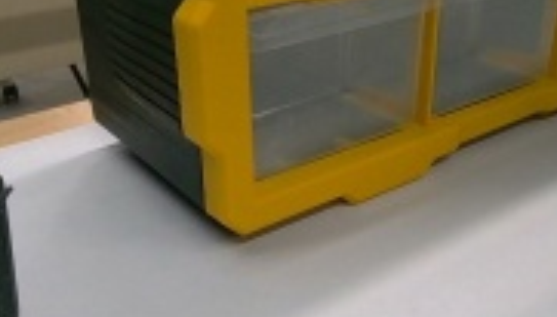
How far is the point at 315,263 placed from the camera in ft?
0.976

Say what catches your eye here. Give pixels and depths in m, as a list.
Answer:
- cabinet [216, 23]: 0.254 m

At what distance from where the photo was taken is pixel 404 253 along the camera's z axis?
303 millimetres

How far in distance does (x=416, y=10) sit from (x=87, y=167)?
20.1cm

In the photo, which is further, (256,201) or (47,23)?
(47,23)

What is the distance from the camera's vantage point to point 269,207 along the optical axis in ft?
0.996

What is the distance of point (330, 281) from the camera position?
0.285m

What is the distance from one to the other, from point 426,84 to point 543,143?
0.098 meters

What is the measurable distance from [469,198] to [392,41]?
8.9cm

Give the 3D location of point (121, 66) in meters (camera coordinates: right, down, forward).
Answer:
(-0.080, -0.047, 0.335)

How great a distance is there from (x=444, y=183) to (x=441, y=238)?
5.6 centimetres

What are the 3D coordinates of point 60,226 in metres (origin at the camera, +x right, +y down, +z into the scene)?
(-0.109, 0.034, 0.328)

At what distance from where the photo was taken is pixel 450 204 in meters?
0.342

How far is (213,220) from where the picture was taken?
330 millimetres

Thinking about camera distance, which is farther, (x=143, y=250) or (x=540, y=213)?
(x=540, y=213)

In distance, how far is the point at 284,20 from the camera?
0.278 m

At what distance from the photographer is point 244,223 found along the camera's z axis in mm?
297

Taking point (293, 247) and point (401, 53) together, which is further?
point (401, 53)
